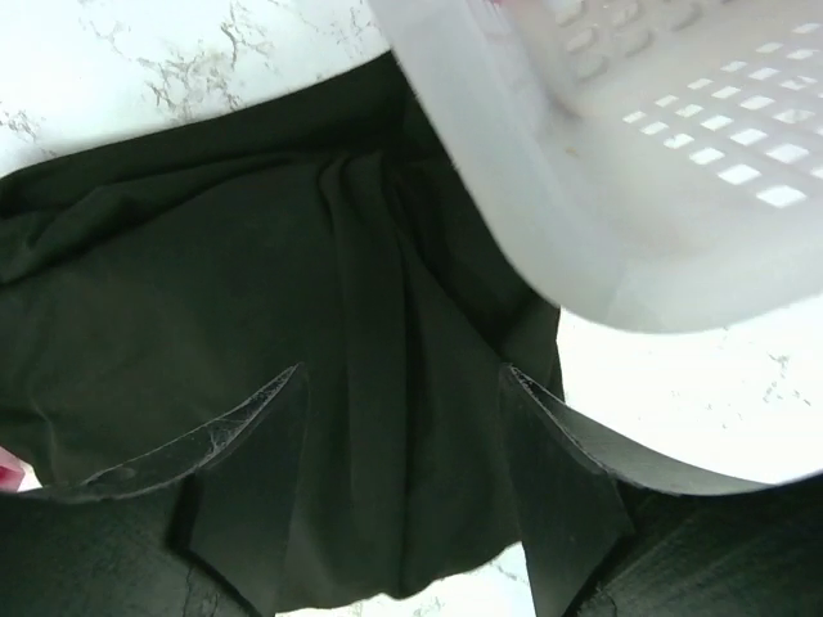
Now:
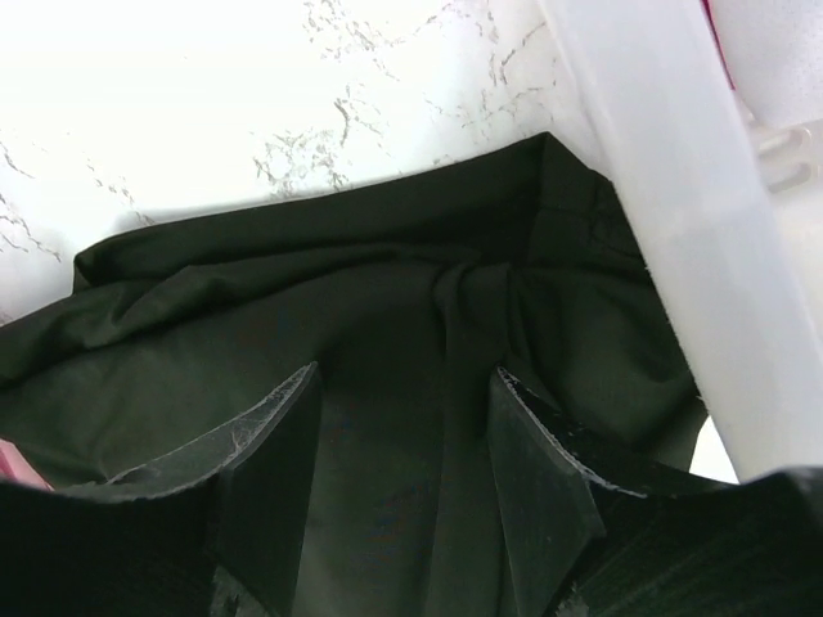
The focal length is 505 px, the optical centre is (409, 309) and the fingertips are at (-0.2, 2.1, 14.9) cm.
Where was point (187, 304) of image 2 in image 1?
[100, 223]
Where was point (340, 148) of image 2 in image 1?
[231, 70]
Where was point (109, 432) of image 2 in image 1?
[38, 364]
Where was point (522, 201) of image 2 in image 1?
[393, 104]
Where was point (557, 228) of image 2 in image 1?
[422, 120]
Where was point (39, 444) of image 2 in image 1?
out of view
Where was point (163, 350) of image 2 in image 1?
[83, 270]
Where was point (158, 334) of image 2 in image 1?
[76, 254]
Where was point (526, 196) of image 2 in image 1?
[396, 100]
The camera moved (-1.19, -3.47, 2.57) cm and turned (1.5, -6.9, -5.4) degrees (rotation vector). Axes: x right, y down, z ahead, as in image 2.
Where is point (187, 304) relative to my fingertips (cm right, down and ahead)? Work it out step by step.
Same point in image 1: (100, 223)
Lens distortion: small
Without the rotation = (100, 223) rotated by (-1.5, 6.9, 5.4) degrees = (187, 217)
Parallax in y = 217 - 304 = -87 px
Pixels from centre = 217 - 309 = -92 px
Depth = (focal length × move down - pixels from centre × move ahead) / parallax = (505 × (-3.47) - (-92) × 2.57) / (-87) = (-1752.35 - (-236.44)) / (-87) = -1515.91 / (-87) = 17.4 cm
Right of the camera = (x - centre x) × depth / focal length = (187 - 409) × 17.4 / 505 = -7.6 cm
Down from the camera = (y - centre y) × depth / focal length = (304 - 309) × 17.4 / 505 = -0.2 cm
From the fingertips = (right, down, depth) - fingertips = (-7.6, -0.2, 17.4) - (-0.2, 2.1, 14.9) = (-7.4, -2.3, 2.5) cm
Is that point where the fingertips would close? no
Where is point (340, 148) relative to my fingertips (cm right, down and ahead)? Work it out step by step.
Same point in image 1: (231, 70)
Lens distortion: small
Without the rotation = (231, 70) rotated by (-1.5, 6.9, 5.4) degrees = (320, 81)
Parallax in y = 81 - 148 = -67 px
Pixels from centre = 81 - 309 = -228 px
Depth = (focal length × move down - pixels from centre × move ahead) / parallax = (505 × (-3.47) - (-228) × 2.57) / (-67) = (-1752.35 - (-585.96)) / (-67) = -1166.39 / (-67) = 17.4 cm
Right of the camera = (x - centre x) × depth / focal length = (340 - 409) × 17.4 / 505 = -2.4 cm
Down from the camera = (y - centre y) × depth / focal length = (148 - 309) × 17.4 / 505 = -5.5 cm
From the fingertips = (right, down, depth) - fingertips = (-2.4, -5.5, 17.4) - (-0.2, 2.1, 14.9) = (-2.2, -7.6, 2.5) cm
Is that point where the fingertips would close? no
